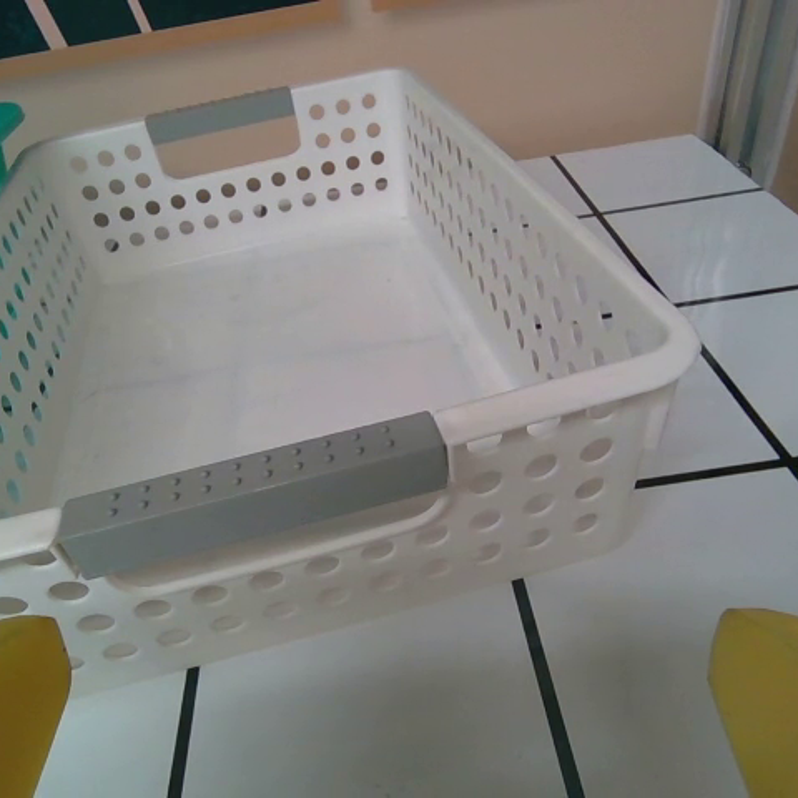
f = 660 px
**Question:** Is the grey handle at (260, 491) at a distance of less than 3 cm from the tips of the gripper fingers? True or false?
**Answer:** False

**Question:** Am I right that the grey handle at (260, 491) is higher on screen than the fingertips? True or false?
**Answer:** True

